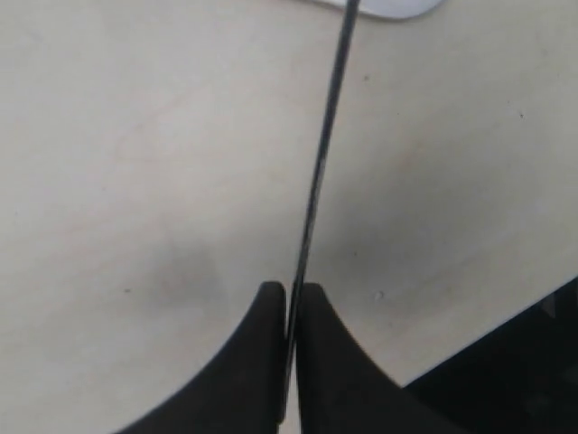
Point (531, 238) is 0 millimetres above the work surface.
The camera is 152 millimetres above the work surface.
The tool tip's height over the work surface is 49 millimetres.
